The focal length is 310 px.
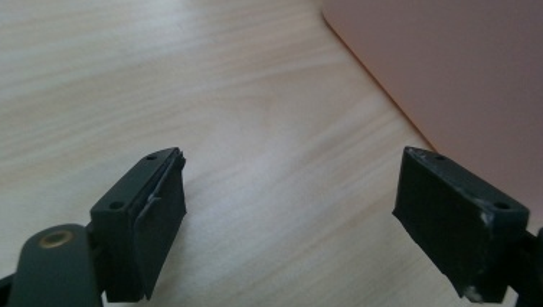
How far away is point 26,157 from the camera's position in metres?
0.11

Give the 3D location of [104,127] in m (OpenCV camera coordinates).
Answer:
(-0.066, -0.010, 0.120)

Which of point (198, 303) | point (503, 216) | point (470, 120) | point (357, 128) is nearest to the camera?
point (503, 216)

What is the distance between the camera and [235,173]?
0.12 meters

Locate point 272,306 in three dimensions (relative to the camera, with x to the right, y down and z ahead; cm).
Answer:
(0.0, 5.3, 10.8)

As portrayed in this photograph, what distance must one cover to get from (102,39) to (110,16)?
1.4 centimetres

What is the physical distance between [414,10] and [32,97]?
0.15 m

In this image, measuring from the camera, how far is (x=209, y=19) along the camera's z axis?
153 mm

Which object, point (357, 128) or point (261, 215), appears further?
point (357, 128)

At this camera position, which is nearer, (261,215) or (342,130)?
(261,215)

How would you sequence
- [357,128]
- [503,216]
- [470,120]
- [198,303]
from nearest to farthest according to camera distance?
[503,216], [198,303], [470,120], [357,128]

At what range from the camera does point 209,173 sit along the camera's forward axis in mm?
122

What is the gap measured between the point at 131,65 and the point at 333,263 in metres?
0.12

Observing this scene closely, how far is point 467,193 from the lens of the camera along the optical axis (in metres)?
0.07

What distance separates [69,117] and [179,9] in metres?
0.07

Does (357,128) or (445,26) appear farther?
(357,128)

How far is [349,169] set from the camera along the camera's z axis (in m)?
0.14

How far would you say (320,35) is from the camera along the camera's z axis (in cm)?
16.5

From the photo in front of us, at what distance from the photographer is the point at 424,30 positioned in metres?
0.12

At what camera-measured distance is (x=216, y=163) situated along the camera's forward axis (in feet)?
0.41

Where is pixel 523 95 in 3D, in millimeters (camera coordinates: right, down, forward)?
(83, -19, 106)

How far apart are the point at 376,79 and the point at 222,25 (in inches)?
3.20

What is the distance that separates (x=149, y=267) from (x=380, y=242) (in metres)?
0.09
